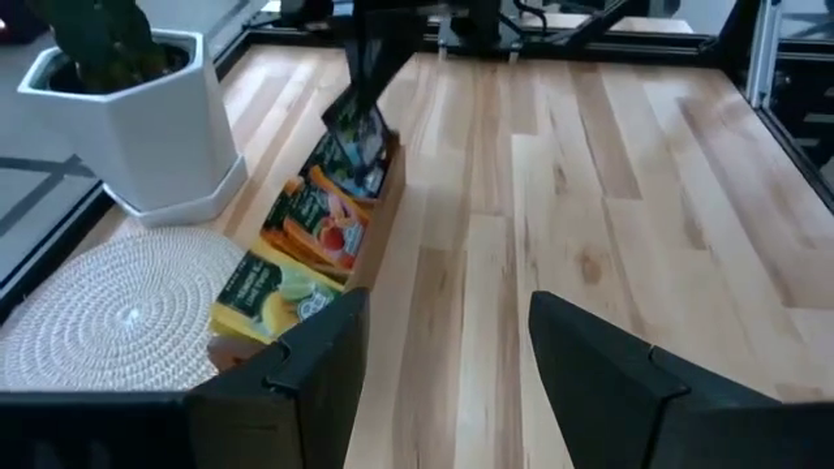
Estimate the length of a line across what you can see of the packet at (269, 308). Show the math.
Actual span: about 6.3 cm
Endpoints: (251, 338), (299, 263)
Span in pixels = sqrt((299 - 251)^2 + (338 - 263)^2) = 89 px
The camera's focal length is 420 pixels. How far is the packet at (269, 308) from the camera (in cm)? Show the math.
Depth = focal length * actual span / span in pixels = 420 * 6.3 / 89 = 29.7 cm
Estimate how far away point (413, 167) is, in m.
0.47
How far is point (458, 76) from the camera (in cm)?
60.8
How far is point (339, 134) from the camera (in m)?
0.36
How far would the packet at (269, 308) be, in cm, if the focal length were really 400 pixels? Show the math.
Depth = focal length * actual span / span in pixels = 400 * 6.3 / 89 = 28.3 cm
